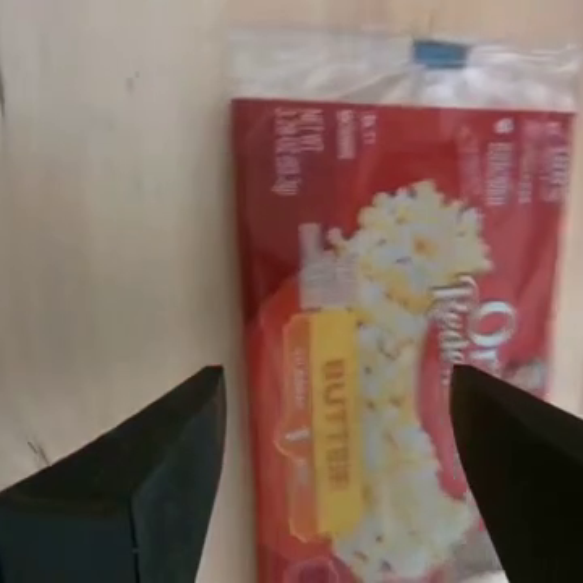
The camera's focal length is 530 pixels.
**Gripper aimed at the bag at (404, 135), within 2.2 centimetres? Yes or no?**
No

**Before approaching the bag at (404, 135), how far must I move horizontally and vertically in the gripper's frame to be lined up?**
Right 17 millimetres, up 47 millimetres

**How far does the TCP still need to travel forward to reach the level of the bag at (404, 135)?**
41 millimetres

